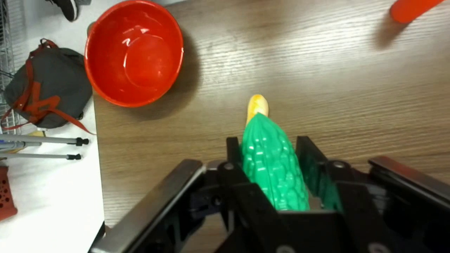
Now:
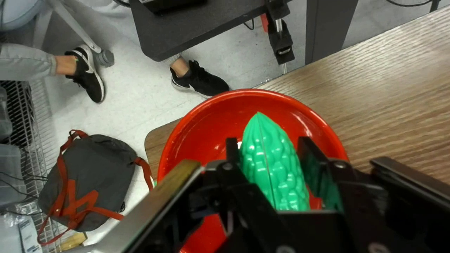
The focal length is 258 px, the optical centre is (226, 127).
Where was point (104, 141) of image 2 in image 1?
[72, 56]
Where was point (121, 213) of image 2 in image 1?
[80, 120]
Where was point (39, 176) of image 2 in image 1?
[6, 72]
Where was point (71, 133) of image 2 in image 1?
[42, 41]
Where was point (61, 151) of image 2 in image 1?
[30, 56]
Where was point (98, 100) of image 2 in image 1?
[71, 18]
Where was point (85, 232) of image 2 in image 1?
[45, 132]
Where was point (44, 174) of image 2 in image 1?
[12, 72]
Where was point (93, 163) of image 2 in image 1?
[59, 72]
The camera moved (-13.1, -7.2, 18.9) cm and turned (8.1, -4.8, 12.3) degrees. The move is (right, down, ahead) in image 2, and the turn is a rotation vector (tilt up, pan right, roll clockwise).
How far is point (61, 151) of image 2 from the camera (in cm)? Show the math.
Match in image 1: (30, 56)
Lens distortion: small
Without the rotation = (30, 56) rotated by (-8.1, 4.8, -12.3) degrees = (59, 134)
Shift in y = 134 - 151 = -17 px
Pixels from centre = 134 - 127 = 7 px
Depth = (focal length * move down - pixels from centre * move ahead) / shift = (258 * (-7.2) - 7 * 18.9) / (-17) = (-1857.6 - 132.3) / (-17) = -1989.9 / (-17) = 117.1 cm
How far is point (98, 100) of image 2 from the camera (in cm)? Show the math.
Match in image 1: (71, 18)
Lens distortion: small
Without the rotation = (71, 18) rotated by (-8.1, 4.8, -12.3) degrees = (90, 92)
Shift in x = 90 - 98 = -8 px, too small to triangulate
Depth by eye ≈ 115.6 cm
